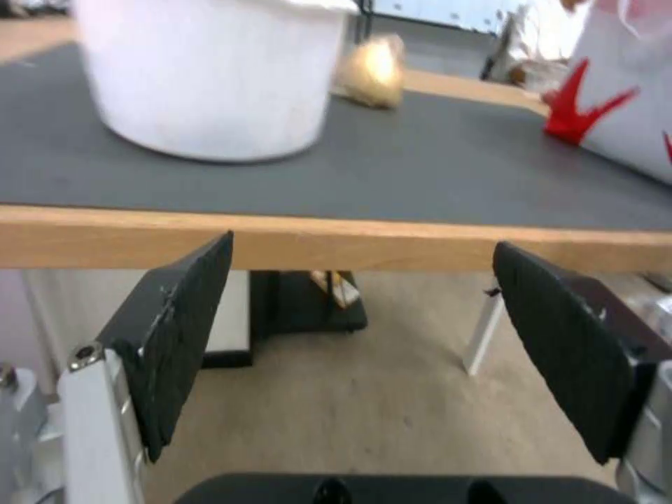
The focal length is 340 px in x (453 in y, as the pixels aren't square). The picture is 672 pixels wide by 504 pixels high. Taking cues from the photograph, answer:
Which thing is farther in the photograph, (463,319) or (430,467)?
(463,319)

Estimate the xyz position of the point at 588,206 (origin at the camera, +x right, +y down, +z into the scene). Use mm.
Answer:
(256, -35, 339)

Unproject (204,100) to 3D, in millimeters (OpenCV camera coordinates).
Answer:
(-92, -80, 235)

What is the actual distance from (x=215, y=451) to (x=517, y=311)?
98.8cm

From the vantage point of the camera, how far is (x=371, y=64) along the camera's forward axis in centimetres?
43.6

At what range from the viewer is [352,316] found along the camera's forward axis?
4.285ft

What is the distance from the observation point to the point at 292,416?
3.400ft

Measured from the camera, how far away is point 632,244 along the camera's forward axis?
30.1 centimetres

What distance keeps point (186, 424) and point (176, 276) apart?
3.335ft

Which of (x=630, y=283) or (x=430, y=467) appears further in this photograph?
(x=630, y=283)

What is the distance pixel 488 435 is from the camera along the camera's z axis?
108.9cm

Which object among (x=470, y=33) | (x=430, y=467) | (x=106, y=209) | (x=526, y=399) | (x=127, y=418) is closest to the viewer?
(x=127, y=418)

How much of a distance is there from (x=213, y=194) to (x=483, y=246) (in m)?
0.206

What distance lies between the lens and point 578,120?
1.557ft

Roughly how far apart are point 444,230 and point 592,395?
0.180 m

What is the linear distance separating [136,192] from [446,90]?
0.628 metres

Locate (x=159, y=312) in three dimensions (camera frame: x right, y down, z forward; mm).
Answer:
(-45, 11, 85)

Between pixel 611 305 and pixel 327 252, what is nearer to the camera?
pixel 611 305

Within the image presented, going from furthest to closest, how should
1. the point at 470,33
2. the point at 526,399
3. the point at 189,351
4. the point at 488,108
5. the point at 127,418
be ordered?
the point at 470,33, the point at 526,399, the point at 488,108, the point at 189,351, the point at 127,418

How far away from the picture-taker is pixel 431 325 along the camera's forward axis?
4.655 ft

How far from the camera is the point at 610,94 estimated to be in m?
0.424

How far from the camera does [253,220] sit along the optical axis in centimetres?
22.6

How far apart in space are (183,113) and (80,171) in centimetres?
7.5
